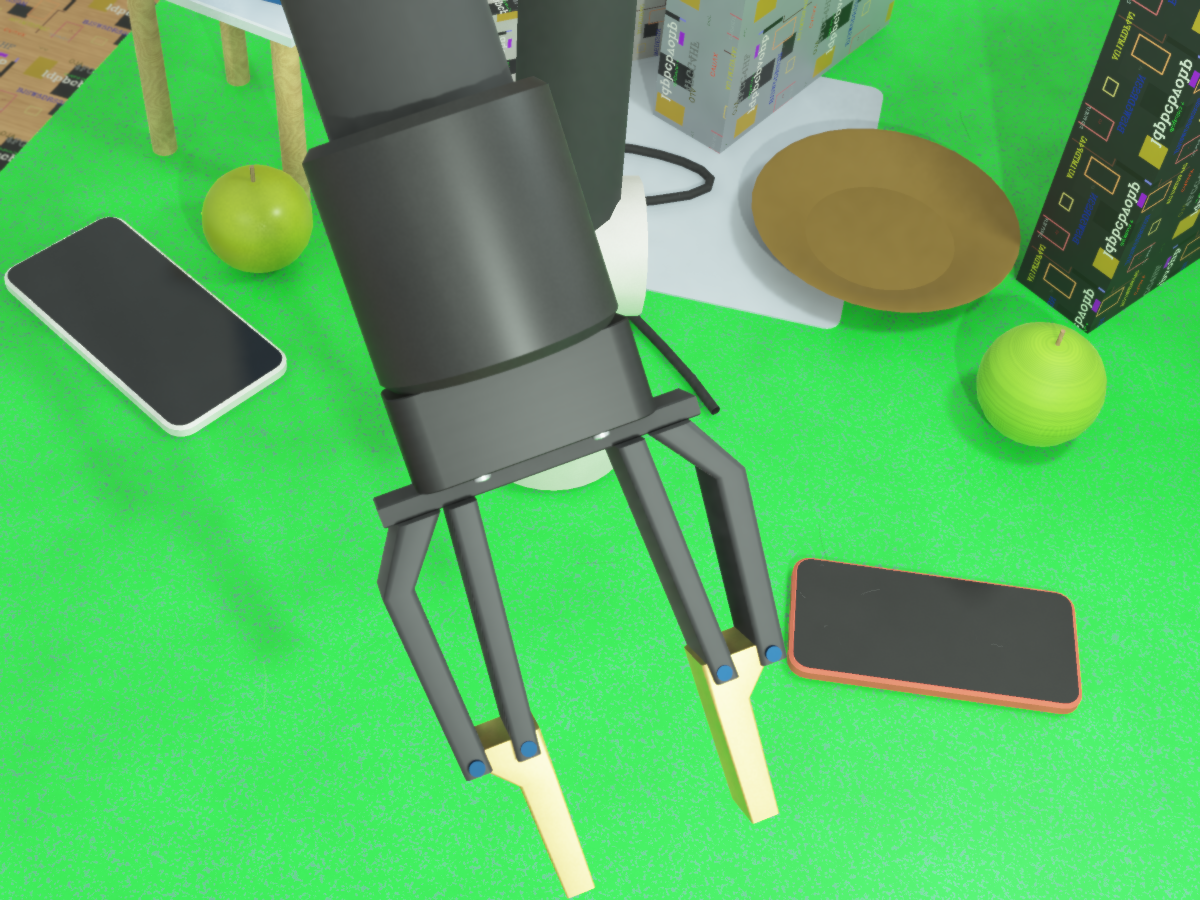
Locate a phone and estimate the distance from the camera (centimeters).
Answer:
[146, 325], 89.2 centimeters

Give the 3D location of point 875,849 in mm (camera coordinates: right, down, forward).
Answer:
(123, 179, 734)

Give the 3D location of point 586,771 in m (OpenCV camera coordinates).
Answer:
(-0.006, 0.147, 0.748)

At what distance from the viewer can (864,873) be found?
0.73 metres

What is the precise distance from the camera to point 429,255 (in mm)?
405

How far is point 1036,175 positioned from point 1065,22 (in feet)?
0.57

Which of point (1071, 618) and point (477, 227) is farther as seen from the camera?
point (1071, 618)

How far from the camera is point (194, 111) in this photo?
1022 mm

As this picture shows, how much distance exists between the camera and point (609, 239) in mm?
742

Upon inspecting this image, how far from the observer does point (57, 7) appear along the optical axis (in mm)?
2580

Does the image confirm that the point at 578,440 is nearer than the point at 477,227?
No

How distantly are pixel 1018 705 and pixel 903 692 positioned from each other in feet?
0.18

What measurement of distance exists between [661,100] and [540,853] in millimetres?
513

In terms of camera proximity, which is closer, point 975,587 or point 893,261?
point 975,587

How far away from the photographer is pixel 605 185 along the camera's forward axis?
0.73m

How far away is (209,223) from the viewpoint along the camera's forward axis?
0.90 meters

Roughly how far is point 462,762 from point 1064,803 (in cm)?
40.6

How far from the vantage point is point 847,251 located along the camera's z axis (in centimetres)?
97.6
